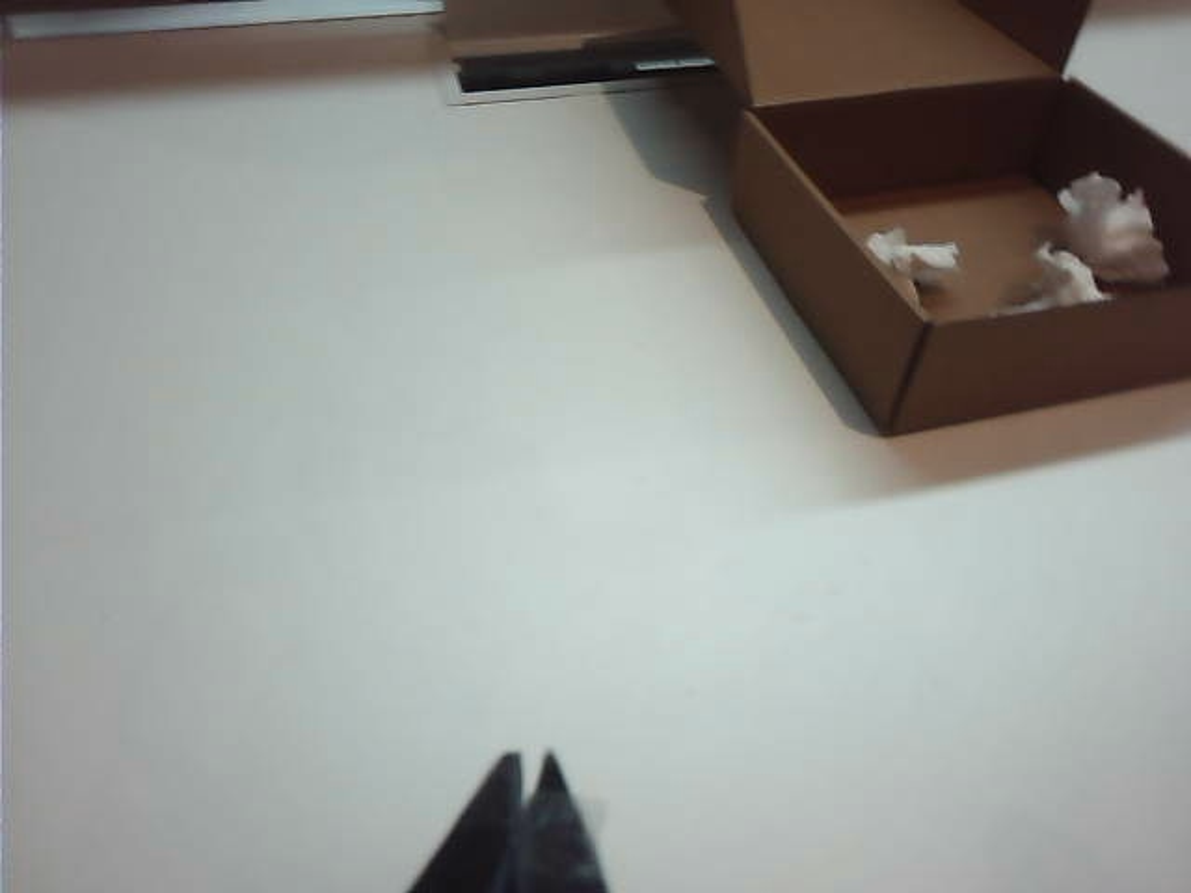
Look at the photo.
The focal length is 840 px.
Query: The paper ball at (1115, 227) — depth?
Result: Around 0.433 m
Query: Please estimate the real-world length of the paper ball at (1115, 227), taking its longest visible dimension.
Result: Around 0.059 m
